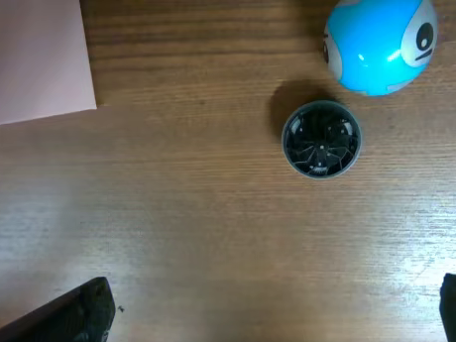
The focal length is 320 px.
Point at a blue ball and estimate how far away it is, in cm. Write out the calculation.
Position in the image: (382, 31)
Edge pixels: (324, 47), (434, 47)
Size in pixels = 434 - 324 = 110 px
Actual size: about 5.6 cm
Depth = focal length * actual size / size in pixels = 320 * 5.6 / 110 = 16.3 cm
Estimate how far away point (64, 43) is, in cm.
23.3
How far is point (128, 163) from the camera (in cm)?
25.8
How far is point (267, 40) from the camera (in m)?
0.22
